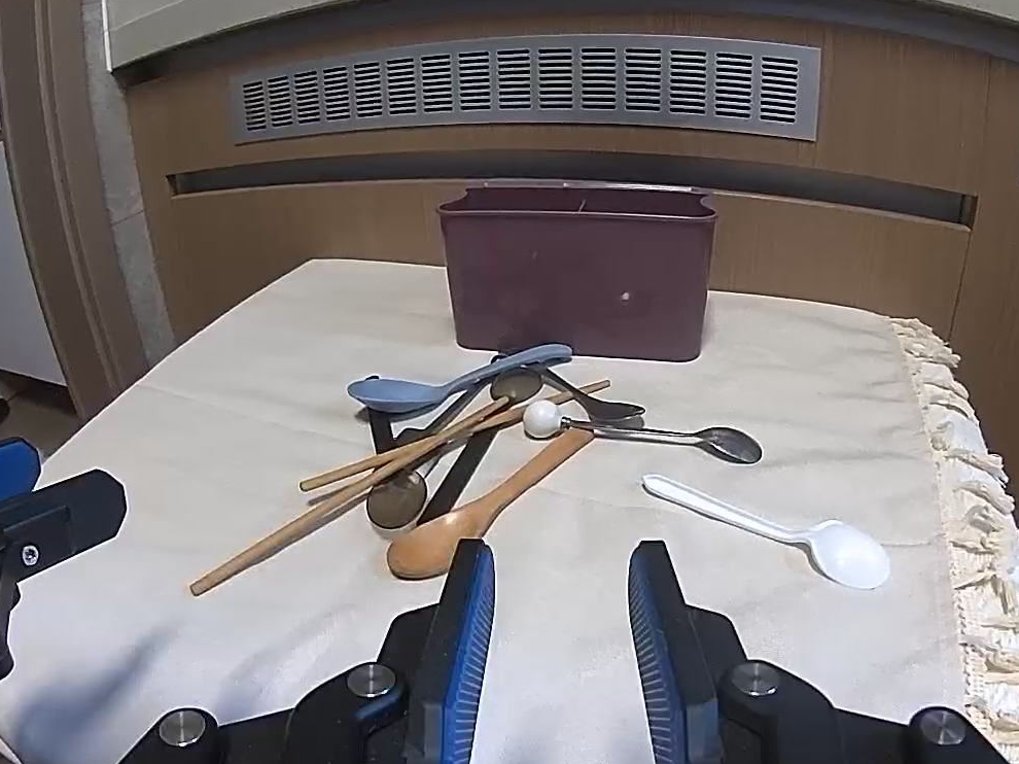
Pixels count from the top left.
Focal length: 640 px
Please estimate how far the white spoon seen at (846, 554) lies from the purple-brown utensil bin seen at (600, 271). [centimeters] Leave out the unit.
24.1
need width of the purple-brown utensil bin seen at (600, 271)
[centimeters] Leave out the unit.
17.9
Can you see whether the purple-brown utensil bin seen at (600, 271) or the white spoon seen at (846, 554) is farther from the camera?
purple-brown utensil bin
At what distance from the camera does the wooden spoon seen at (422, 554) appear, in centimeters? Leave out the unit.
27.6
